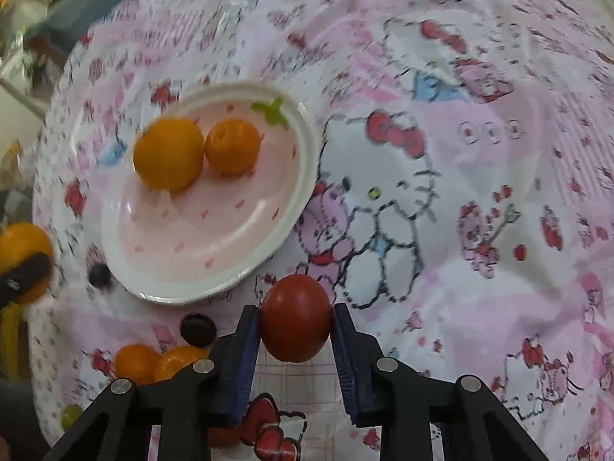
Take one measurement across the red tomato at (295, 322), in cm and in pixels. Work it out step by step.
Real size ≈ 3.8 cm
Endpoints: (292, 361), (299, 274)
Size in pixels = √((299 - 292)² + (361 - 274)²) = 87 px
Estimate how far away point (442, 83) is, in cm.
18.4
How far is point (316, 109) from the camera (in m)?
0.21
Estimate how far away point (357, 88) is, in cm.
19.7
